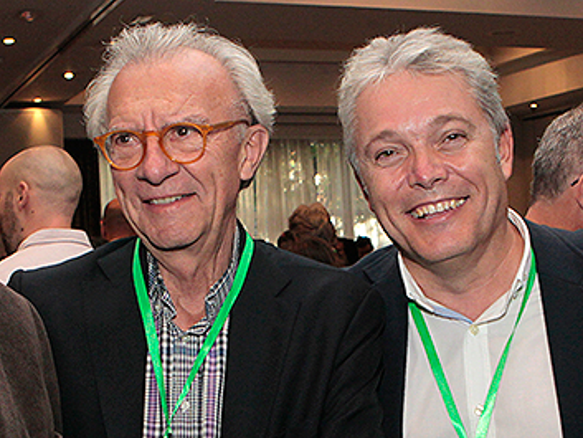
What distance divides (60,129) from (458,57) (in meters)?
11.2

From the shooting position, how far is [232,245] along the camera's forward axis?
2.03 meters

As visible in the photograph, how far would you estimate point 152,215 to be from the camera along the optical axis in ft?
6.27

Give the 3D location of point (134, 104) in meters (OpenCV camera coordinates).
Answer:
(-0.32, -0.23, 1.94)

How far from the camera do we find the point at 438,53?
80.1 inches

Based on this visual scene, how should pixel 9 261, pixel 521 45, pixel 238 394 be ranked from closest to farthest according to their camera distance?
pixel 238 394 < pixel 9 261 < pixel 521 45

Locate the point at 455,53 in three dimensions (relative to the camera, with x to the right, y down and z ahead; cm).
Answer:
(36, -36, 205)

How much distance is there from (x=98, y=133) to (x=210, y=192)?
0.98 ft

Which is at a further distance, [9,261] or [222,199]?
[9,261]

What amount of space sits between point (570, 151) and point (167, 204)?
7.56 ft

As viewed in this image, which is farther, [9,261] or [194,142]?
[9,261]

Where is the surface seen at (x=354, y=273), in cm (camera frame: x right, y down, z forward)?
(15, 13, 230)

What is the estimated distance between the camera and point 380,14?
782cm

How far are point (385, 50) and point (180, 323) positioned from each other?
745 mm

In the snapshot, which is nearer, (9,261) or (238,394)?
(238,394)

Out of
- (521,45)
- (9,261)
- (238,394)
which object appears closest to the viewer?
(238,394)

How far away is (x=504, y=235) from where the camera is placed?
6.95 ft

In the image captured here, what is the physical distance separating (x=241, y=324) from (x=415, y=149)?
0.52 metres

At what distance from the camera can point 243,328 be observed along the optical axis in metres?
1.89

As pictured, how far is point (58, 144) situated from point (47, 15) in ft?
16.8

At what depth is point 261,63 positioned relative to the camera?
43.0ft

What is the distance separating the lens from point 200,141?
1.93 meters

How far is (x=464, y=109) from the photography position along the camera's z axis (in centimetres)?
201
